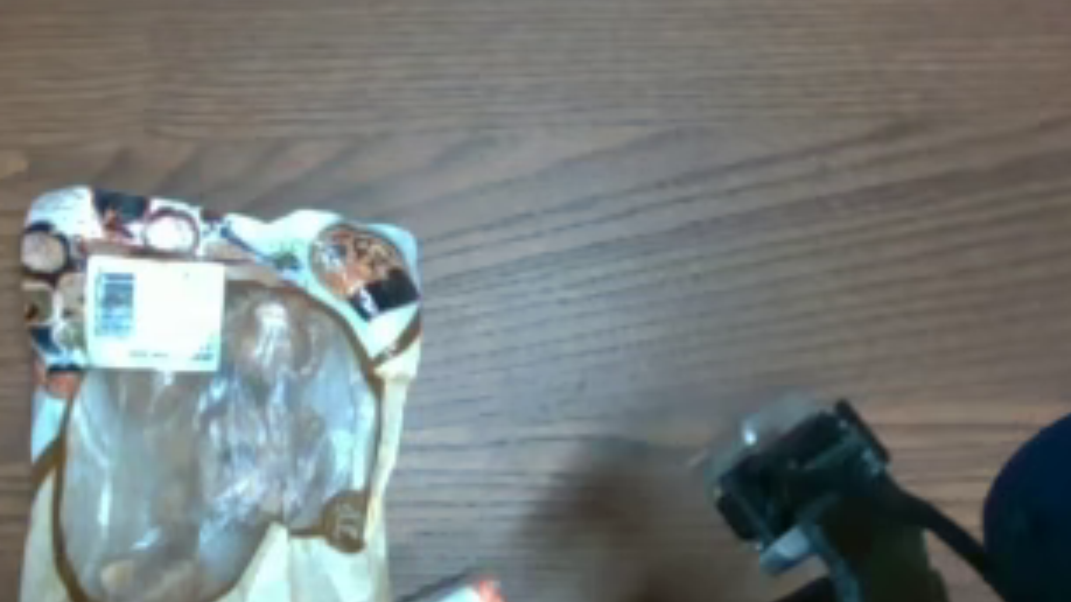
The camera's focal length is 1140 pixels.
Query: the white label at (152, 295), width
In cm, please. Roughly is fine. Write numbers in words.
Result: Five centimetres
